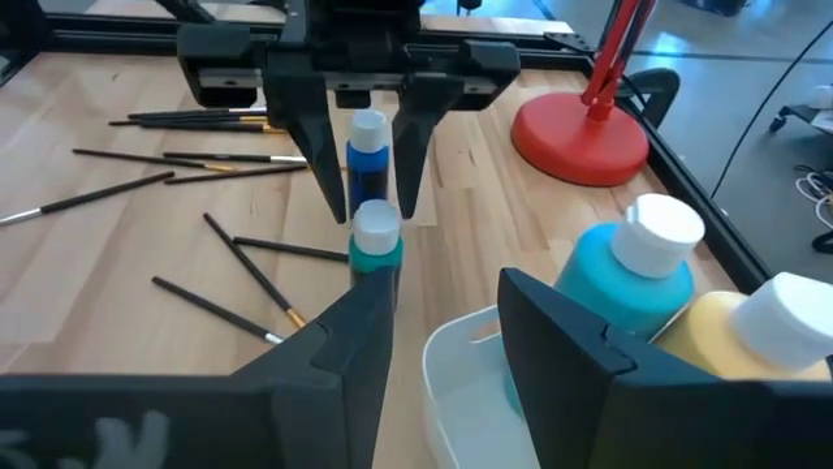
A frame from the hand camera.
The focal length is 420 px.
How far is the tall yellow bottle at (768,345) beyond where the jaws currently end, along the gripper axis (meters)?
0.024 meters
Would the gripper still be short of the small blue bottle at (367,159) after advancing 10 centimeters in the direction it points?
yes
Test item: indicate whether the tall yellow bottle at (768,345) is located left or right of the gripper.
right
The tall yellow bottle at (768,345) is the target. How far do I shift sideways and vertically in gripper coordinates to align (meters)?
0.110 meters to the right; 0.029 meters down
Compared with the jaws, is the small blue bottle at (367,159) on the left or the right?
left
